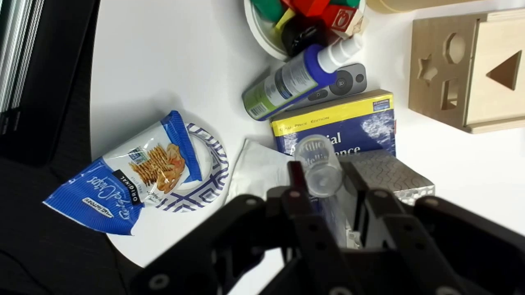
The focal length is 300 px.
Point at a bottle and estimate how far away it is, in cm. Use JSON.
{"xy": [307, 74], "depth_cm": 32.0}
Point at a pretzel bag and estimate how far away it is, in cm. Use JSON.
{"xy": [126, 180], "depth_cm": 41.6}
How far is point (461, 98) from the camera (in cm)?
37.8
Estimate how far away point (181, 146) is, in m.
0.444
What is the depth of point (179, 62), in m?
0.432
